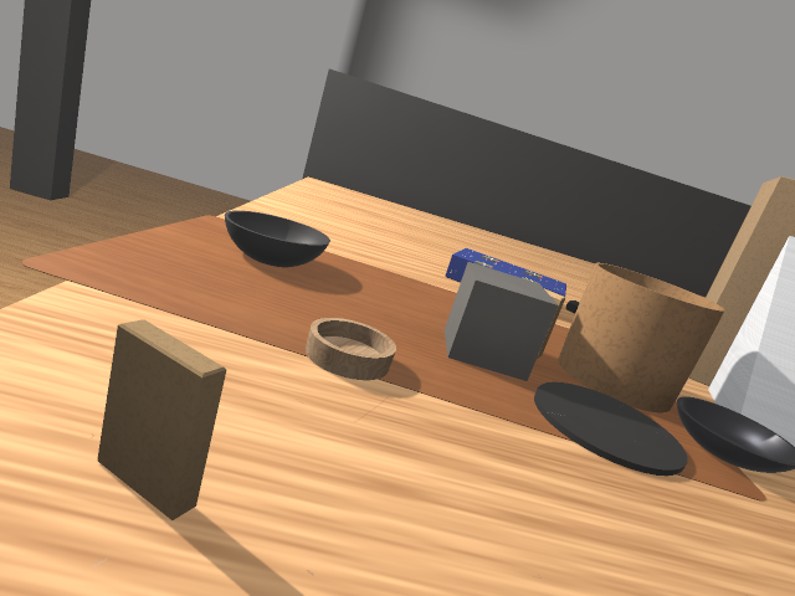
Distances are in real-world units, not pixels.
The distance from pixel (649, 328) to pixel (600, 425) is 8.8 centimeters.
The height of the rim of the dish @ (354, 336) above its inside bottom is 1.1 centimeters.
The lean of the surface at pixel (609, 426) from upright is 90°.
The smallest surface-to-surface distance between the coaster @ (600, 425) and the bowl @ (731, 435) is 1.2 centimeters.
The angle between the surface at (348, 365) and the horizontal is 88°.
